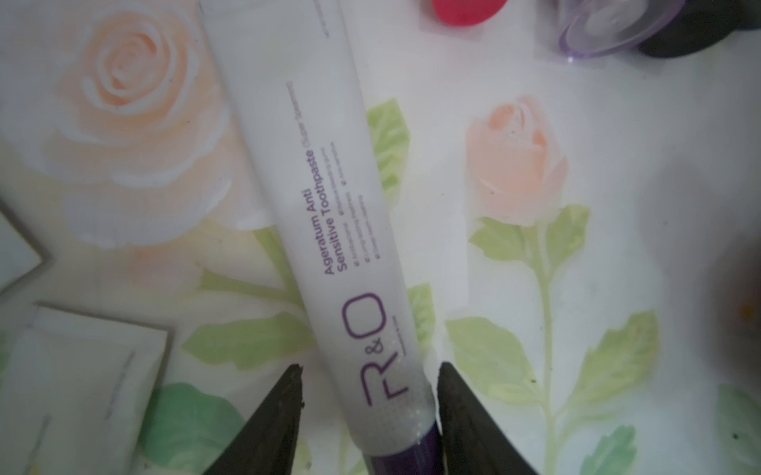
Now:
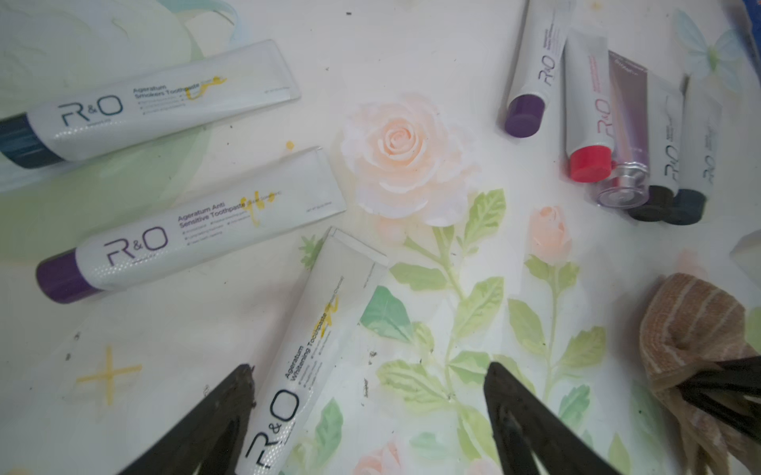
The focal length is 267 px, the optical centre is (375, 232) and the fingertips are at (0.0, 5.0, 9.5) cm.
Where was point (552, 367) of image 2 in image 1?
[555, 416]
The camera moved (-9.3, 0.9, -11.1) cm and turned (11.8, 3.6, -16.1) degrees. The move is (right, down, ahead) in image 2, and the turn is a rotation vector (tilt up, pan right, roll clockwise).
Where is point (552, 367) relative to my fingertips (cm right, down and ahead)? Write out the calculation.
Same point in image 1: (555, 416)
Lens distortion: small
Corrected for the turn = (555, 416) rotated by (-11.8, -3.6, 16.1) degrees = (491, 554)
Disparity in y = 554 − 367 = 187 px
Pixels from centre = 554 − 232 = 322 px
Depth = (focal length × move down − pixels from centre × move ahead) / disparity = (267 × 0.9 − 322 × (-11.1)) / 187 = (240.3 − (-3574.2)) / 187 = 3814.5 / 187 = 20.4 cm
Right of the camera ≈ 13.6 cm
Down from the camera ≈ 9.7 cm
Offset = (right, down, depth) − fingertips = (13.6, 9.7, 20.4) − (0.0, 5.0, 9.5) = (13.6, 4.7, 10.9) cm
Between the fingers? no
